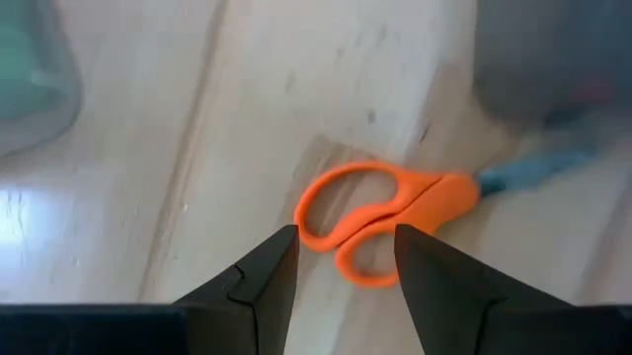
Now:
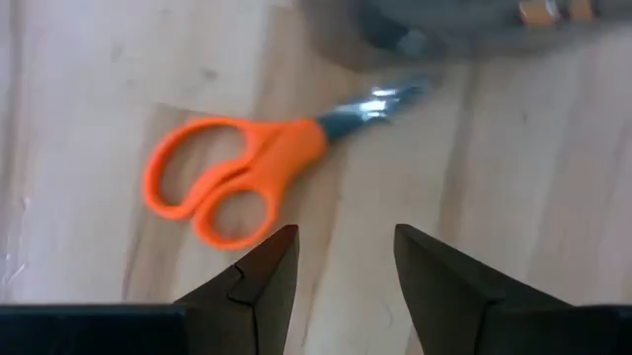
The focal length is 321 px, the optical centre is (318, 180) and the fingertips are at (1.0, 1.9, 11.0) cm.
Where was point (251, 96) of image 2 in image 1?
[409, 140]
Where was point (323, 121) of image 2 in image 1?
[475, 176]
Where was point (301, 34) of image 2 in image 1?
[467, 89]
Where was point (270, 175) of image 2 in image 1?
[416, 223]
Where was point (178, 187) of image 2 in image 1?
[325, 222]
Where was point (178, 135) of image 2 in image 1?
[331, 175]
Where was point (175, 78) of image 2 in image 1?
[338, 114]
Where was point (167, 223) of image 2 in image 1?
[308, 252]
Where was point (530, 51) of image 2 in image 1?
out of view
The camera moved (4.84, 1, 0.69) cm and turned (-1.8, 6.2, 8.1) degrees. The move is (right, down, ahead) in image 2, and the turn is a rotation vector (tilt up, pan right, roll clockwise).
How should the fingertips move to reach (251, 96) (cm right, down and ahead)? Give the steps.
In image 1: (409, 140)
Lens distortion: small
With the camera's turn undone = (409, 140) rotated by (1.8, -6.2, -8.1) degrees = (366, 121)
Shift in x = 366 − 251 = 115 px
Pixels from centre = 366 − 318 = 48 px
Depth = (focal length × move right − pixels from centre × move ahead) / shift = (321 × 4.84 − 48 × 0.69) / 115 = (1553.64 − 33.12) / 115 = 1520.52 / 115 = 13.2 cm
Right of the camera = (x − centre x) × depth / focal length = (251 − 318) × 13.2 / 321 = -2.8 cm
Down from the camera = (y − centre y) × depth / focal length = (96 − 180) × 13.2 / 321 = -3.5 cm
From the fingertips = (right, down, depth) − fingertips = (-2.8, -3.5, 13.2) − (1.0, 1.9, 11.0) = (-3.8, -5.4, 2.2) cm
Between the fingers? no
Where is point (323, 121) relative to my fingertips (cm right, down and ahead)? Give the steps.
In image 1: (475, 176)
Lens distortion: small
With the camera's turn undone = (475, 176) rotated by (1.8, -6.2, -8.1) degrees = (432, 148)
Shift in x = 432 − 323 = 109 px
Pixels from centre = 432 − 318 = 114 px
Depth = (focal length × move right − pixels from centre × move ahead) / shift = (321 × 4.84 − 114 × 0.69) / 109 = (1553.64 − 78.66) / 109 = 1474.98 / 109 = 13.5 cm
Right of the camera = (x − centre x) × depth / focal length = (323 − 318) × 13.5 / 321 = 0.2 cm
Down from the camera = (y − centre y) × depth / focal length = (121 − 180) × 13.5 / 321 = -2.5 cm
From the fingertips = (right, down, depth) − fingertips = (0.2, -2.5, 13.5) − (1.0, 1.9, 11.0) = (-0.8, -4.4, 2.5) cm
Between the fingers? no
